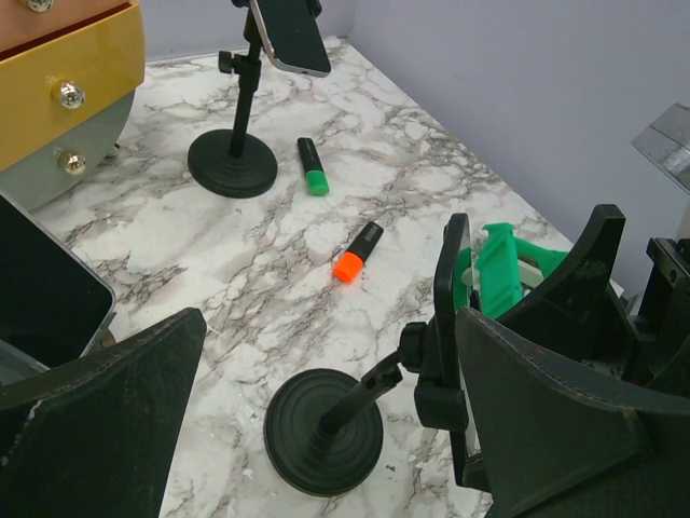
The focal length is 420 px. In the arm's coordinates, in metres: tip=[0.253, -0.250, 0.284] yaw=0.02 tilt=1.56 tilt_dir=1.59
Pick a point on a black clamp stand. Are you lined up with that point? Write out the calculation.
Black clamp stand: at (231, 162)
Going straight down, the gripper lands at: (235, 482)
Gap right in the picture ≈ -0.067 m
Gap up in the picture ≈ 0.351 m
Picture right, in the arm's axes = (cos(yaw), sin(yaw)) = (cos(0.02), sin(0.02)) = (1.000, 0.020)
Picture up, in the arm's axes = (-sin(yaw), cos(yaw)) = (-0.020, 1.000)
Move = gap right × picture right + gap up × picture up = -0.067 × (1.000, 0.020) + 0.351 × (-0.020, 1.000) = (-0.074, 0.350) m
New position = tip + move = (0.253, -0.250) + (-0.074, 0.350) = (0.179, 0.100) m
Distance to move = √((-0.074)² + 0.350²) = 0.358 m
Lined up (within 0.02 m)? 0.358 ≥ 0.02, so no
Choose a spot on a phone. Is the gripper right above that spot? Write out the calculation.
Phone: at (286, 22)
Going straight down, the gripper lands at: (235, 482)
Gap right in the picture ≈ -0.038 m (measured in the arm's xy plane; from this camera angle, the point appears right of the landing spot)
Gap up in the picture ≈ 0.312 m
Picture right, in the arm's axes = (cos(yaw), sin(yaw)) = (cos(0.02), sin(0.02)) = (1.000, 0.020)
Picture up, in the arm's axes = (-sin(yaw), cos(yaw)) = (-0.020, 1.000)
Move = gap right × picture right + gap up × picture up = -0.038 × (1.000, 0.020) + 0.312 × (-0.020, 1.000) = (-0.044, 0.311) m
New position = tip + move = (0.253, -0.250) + (-0.044, 0.311) = (0.209, 0.061) m
Distance to move = √((-0.044)² + 0.311²) = 0.314 m
Lined up (within 0.02 m)? 0.314 ≥ 0.02, so no
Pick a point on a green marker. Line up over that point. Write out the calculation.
Green marker: at (317, 182)
Going straight down, the gripper lands at: (235, 482)
Gap right in the picture ≈ 0.045 m
Gap up in the picture ≈ 0.360 m
Picture right, in the arm's axes = (cos(yaw), sin(yaw)) = (cos(0.02), sin(0.02)) = (1.000, 0.020)
Picture up, in the arm's axes = (-sin(yaw), cos(yaw)) = (-0.020, 1.000)
Move = gap right × picture right + gap up × picture up = 0.045 × (1.000, 0.020) + 0.360 × (-0.020, 1.000) = (0.038, 0.361) m
New position = tip + move = (0.253, -0.250) + (0.038, 0.361) = (0.291, 0.111) m
Distance to move = √(0.038² + 0.361²) = 0.363 m
Lined up to begin with (within 0.02 m)? 0.363 ≥ 0.02, so no
